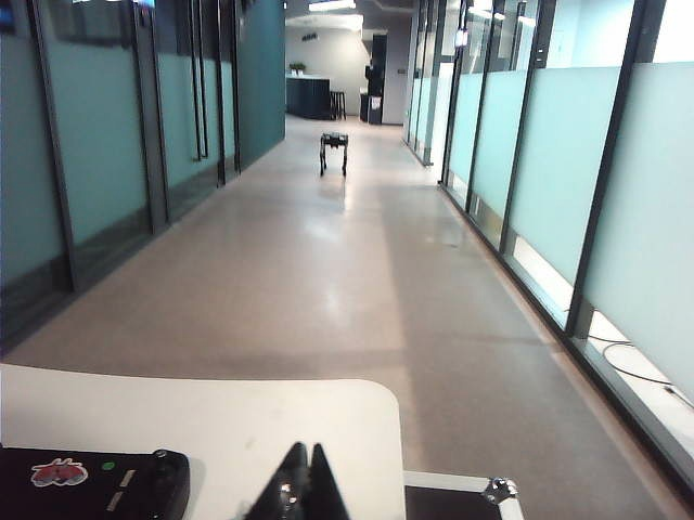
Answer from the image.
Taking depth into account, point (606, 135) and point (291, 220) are 2.4 m apart.
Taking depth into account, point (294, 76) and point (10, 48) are 5.2 m apart.
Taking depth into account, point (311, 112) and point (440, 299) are 5.1 m apart.
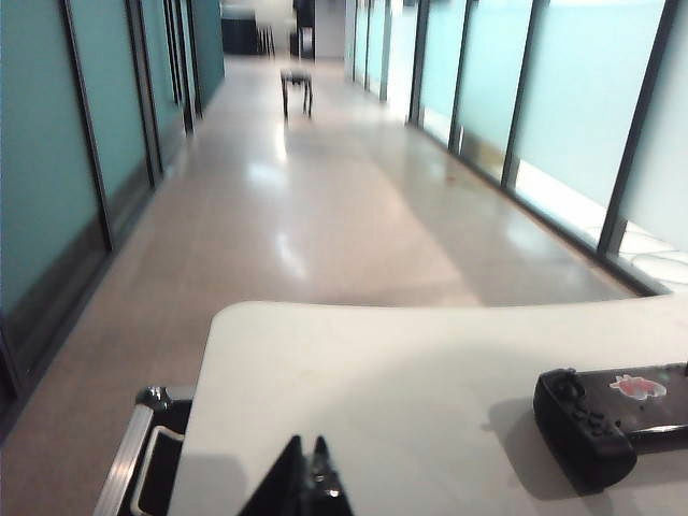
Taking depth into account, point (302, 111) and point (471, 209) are 2.9 m apart.
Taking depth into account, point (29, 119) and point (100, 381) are 0.8 m apart.
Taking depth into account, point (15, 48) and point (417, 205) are 2.1 m apart.
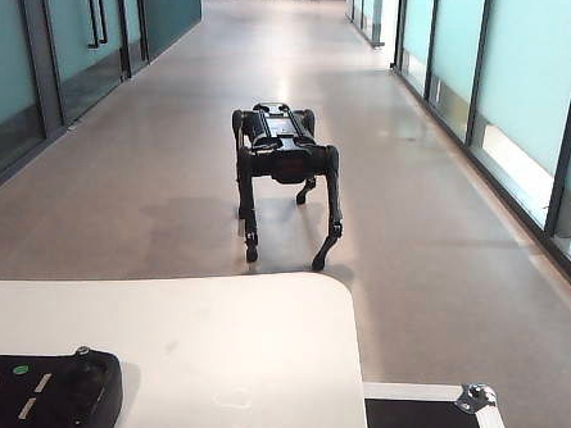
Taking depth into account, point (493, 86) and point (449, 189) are 0.5 m apart.
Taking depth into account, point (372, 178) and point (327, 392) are 2.4 m apart.
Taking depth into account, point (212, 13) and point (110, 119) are 3.7 m apart.
